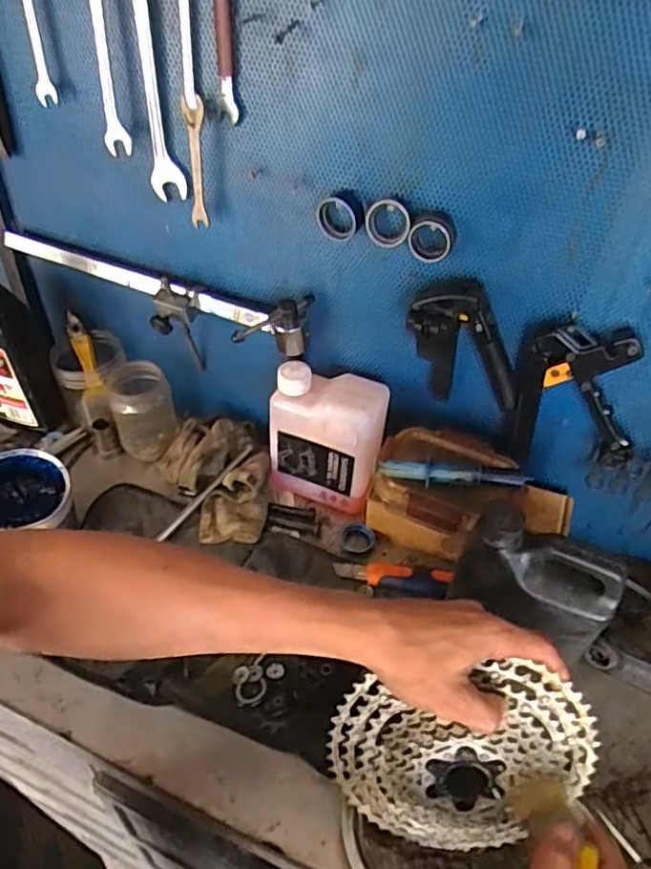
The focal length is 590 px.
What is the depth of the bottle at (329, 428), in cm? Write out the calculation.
Endpoints: (347, 373), (314, 502)
True span ~ 15.6 cm
Span in the image = sqrt((347 - 314)**2 + (502 - 373)**2) = 133 px
Depth = focal length * true span / span in the image = 590 * 15.6 / 133 = 69.2 cm
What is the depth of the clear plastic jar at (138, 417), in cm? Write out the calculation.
Endpoints: (132, 360), (154, 461)
True span ~ 13.1 cm
Span in the image = sqrt((154 - 132)**2 + (461 - 360)**2) = 103 px
Depth = focal length * true span / span in the image = 590 * 13.1 / 103 = 75.0 cm
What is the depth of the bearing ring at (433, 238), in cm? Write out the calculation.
Endpoints: (430, 212), (430, 264)
True span ~ 4.5 cm
Span in the image = 264 - 212 = 52 px
Depth = focal length * true span / span in the image = 590 * 4.5 / 52 = 51.1 cm
